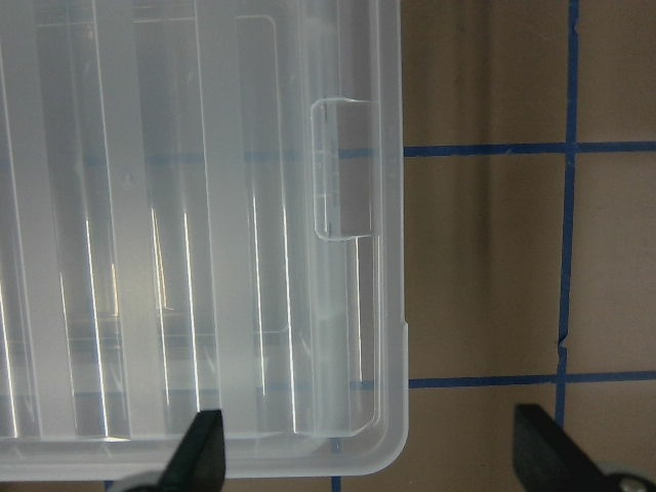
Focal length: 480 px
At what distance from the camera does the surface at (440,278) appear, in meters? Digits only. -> 0.488
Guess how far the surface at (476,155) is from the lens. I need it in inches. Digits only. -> 18.6
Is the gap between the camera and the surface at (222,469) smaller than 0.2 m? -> Yes
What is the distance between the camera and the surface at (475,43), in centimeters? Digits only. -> 45.8
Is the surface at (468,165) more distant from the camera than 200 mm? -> Yes
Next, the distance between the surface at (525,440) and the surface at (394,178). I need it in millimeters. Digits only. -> 192
